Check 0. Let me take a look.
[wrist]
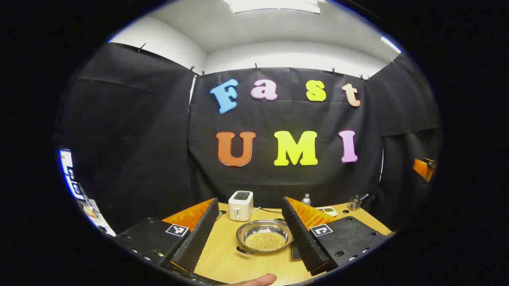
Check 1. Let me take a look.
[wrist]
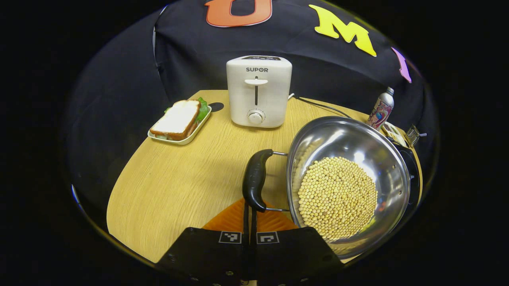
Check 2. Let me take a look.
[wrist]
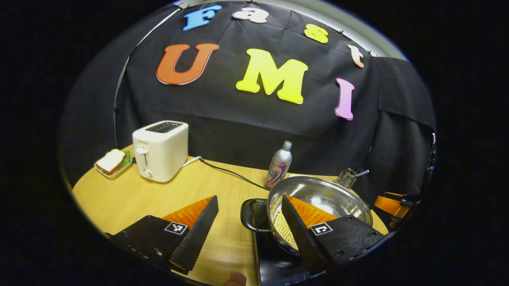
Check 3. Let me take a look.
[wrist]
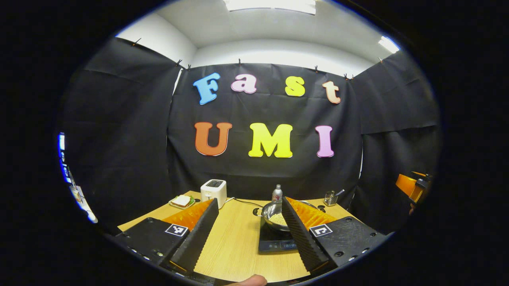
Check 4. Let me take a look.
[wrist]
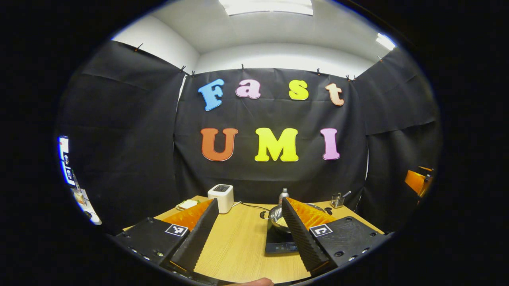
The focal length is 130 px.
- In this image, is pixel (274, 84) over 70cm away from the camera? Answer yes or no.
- yes
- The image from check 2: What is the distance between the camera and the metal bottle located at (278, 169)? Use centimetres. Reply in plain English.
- Maybe 37cm.
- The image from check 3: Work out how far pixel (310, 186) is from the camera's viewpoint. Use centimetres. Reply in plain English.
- Its depth is about 90cm.
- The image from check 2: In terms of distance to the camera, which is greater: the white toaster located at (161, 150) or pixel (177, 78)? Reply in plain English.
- Pixel (177, 78) sits farther back.
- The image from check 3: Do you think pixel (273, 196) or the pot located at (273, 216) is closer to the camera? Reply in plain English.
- The pot located at (273, 216), it seems.
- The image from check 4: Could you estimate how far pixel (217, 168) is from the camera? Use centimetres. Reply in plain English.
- 94cm.
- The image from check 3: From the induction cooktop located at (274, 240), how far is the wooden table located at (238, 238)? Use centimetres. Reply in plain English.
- 15cm
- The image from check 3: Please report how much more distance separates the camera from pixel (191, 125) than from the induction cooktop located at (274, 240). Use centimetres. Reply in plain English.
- That's about 58cm.
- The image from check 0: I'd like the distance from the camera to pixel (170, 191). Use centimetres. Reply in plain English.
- The depth is 71cm.
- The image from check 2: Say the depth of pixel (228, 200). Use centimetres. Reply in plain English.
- Close to 31cm.
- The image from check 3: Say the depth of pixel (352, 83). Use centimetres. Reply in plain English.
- About 96cm from the camera.
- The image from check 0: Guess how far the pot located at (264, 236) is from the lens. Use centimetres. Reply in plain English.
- The pot located at (264, 236) sits about 45cm away.
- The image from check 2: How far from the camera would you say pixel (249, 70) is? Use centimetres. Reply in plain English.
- 50cm or so.
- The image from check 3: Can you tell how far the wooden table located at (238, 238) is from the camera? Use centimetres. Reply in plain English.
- It's 38cm away.
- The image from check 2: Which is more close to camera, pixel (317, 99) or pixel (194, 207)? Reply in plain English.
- Looks like pixel (194, 207).
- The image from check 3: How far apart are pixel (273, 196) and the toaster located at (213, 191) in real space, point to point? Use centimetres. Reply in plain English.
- My estimate is 34cm.
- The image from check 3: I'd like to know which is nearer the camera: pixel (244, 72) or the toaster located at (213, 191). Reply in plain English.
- The toaster located at (213, 191), I think.
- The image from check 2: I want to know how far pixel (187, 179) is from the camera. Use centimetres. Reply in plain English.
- Maybe 34cm.
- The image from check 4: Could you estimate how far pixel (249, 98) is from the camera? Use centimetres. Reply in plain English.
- About 100cm.
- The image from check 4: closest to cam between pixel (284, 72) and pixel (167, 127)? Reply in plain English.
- Pixel (167, 127) is in front.
